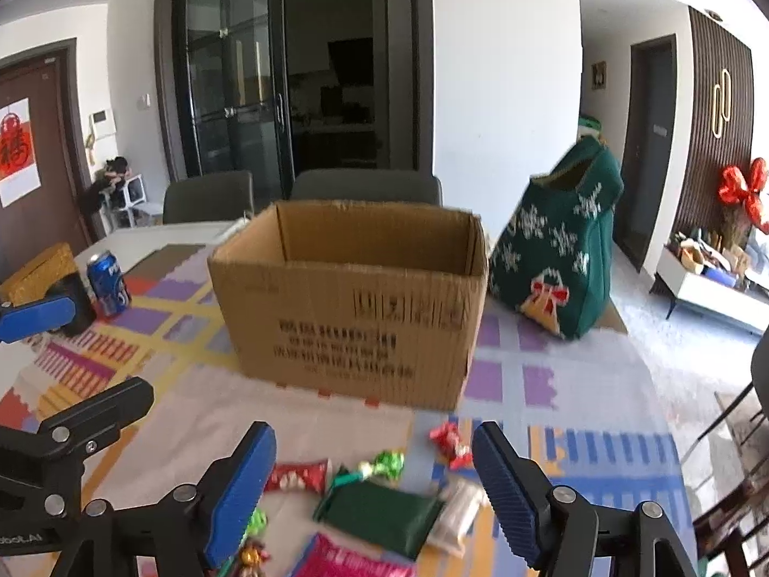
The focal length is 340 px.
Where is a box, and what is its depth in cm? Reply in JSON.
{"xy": [358, 299], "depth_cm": 24.7}
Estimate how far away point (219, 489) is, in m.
0.075
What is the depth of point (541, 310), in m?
0.379
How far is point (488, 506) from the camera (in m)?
0.237
